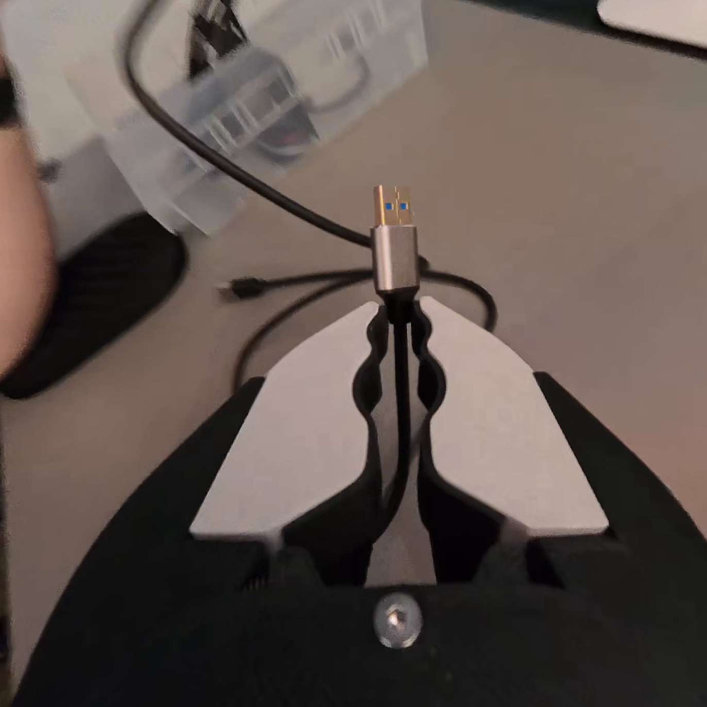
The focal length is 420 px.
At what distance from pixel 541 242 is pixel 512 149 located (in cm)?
9.3

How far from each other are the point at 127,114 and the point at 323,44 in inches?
9.70

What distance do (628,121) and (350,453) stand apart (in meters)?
0.319

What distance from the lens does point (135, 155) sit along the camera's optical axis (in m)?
0.303

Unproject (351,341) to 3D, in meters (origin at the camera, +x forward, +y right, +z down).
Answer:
(0.108, 0.001, -0.003)

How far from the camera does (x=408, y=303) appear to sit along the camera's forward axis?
0.133m

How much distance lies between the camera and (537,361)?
21.5cm

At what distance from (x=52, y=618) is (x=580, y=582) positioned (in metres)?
0.070

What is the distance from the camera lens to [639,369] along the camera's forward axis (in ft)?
0.628

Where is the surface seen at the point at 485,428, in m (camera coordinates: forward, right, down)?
(0.080, 0.027, 0.015)

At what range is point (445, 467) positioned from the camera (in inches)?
2.90

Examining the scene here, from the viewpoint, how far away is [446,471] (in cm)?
7.3

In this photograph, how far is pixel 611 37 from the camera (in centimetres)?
30.0

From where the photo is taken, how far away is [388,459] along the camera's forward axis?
226 millimetres

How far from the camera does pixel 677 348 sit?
18.8 centimetres

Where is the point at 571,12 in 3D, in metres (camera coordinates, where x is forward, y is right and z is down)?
(0.333, 0.198, -0.307)
